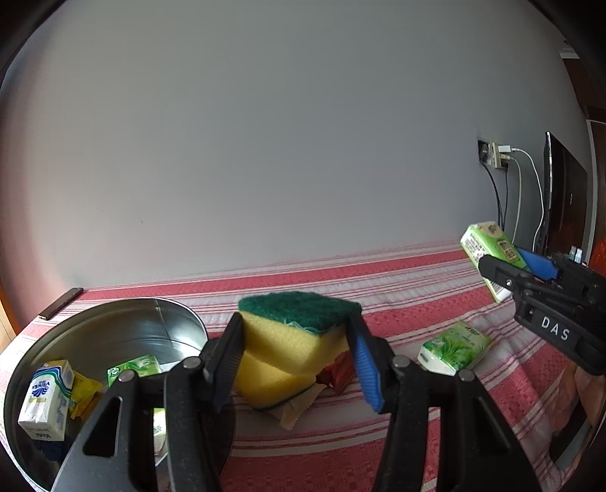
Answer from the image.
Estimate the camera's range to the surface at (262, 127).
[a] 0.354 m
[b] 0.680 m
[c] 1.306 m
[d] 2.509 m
[a] 0.354 m
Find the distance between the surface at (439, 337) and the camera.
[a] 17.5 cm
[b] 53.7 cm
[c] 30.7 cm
[a] 17.5 cm
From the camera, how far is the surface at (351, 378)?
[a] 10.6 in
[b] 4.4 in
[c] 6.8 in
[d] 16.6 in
[c] 6.8 in
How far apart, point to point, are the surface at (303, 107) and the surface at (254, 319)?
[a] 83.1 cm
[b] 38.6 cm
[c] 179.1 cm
[b] 38.6 cm
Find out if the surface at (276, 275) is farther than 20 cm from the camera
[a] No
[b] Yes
[b] Yes
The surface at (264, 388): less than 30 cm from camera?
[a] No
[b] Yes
[b] Yes
